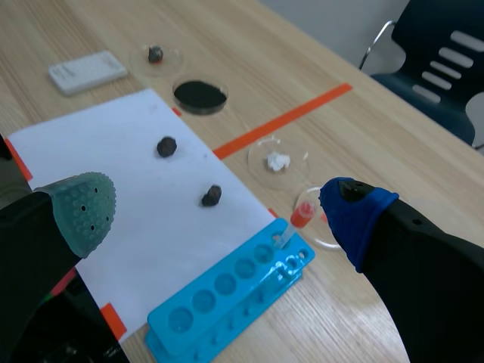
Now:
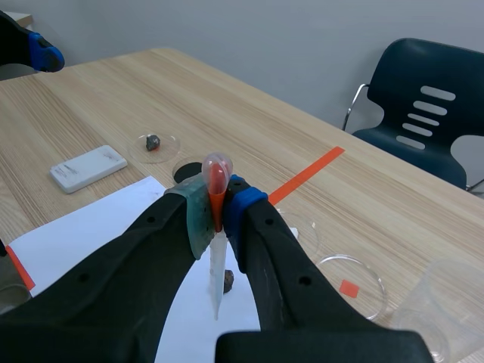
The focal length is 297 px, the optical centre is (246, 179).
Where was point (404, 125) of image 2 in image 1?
[424, 73]
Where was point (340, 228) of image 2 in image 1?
[332, 163]
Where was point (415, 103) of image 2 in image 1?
[441, 51]
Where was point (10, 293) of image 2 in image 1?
[17, 194]
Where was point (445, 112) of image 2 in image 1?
[470, 64]
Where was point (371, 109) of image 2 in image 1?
[393, 51]
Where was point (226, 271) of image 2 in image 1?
[213, 187]
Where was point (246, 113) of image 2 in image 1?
[256, 35]
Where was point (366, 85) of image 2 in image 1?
[392, 23]
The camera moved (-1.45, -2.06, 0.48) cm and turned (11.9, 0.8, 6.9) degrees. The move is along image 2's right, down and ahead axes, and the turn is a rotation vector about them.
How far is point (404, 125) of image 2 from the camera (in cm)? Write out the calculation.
Match in image 1: (424, 73)
Lens distortion: small
With the camera's turn undone = (424, 73) rotated by (-11.9, -0.8, -6.9) degrees = (399, 120)
Parallax in x = 399 − 404 = -5 px, too small to triangulate
Depth by eye ≈ 112.9 cm
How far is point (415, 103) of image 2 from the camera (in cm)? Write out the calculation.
Match in image 1: (441, 51)
Lens distortion: small
With the camera's turn undone = (441, 51) rotated by (-11.9, -0.8, -6.9) degrees = (410, 100)
Parallax in x = 410 − 415 = -5 px, too small to triangulate
Depth by eye ≈ 105.2 cm
